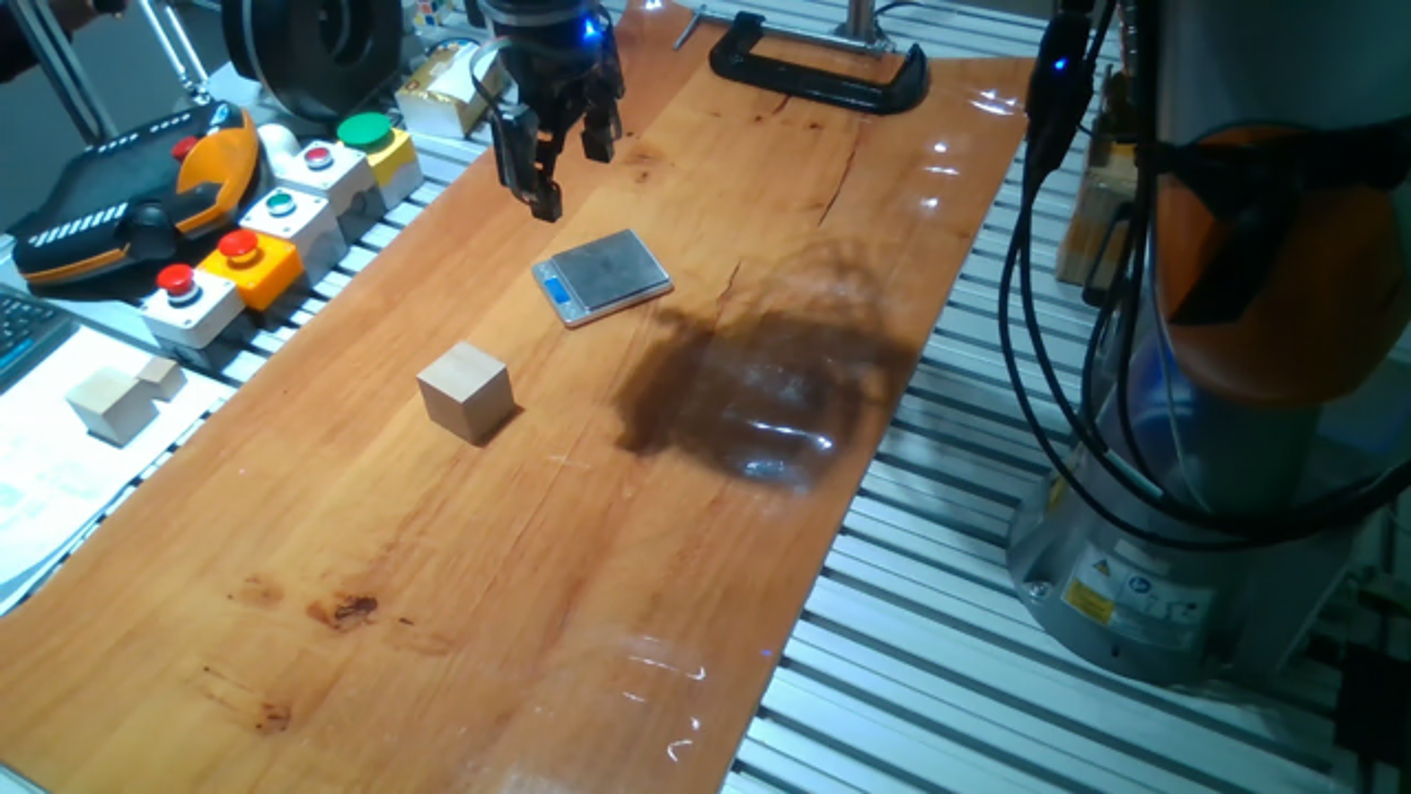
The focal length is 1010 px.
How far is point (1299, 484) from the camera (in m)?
0.659
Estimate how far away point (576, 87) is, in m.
0.780
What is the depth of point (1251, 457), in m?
0.655
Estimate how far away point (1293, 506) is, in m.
0.663
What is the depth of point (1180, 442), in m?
0.668
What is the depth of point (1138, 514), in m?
0.686
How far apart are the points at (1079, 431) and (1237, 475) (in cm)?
10.8
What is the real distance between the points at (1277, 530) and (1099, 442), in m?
0.124
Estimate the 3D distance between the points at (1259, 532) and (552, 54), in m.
0.579
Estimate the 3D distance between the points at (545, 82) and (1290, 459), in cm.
56.7
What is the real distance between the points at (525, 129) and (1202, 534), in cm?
54.3
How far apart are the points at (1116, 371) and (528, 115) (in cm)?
46.0
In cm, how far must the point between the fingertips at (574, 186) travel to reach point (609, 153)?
4.5
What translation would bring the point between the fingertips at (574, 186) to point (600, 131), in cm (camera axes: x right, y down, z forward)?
2.2, -4.7, 0.2
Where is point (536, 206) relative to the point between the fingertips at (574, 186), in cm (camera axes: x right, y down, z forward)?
-2.3, 2.5, -4.7
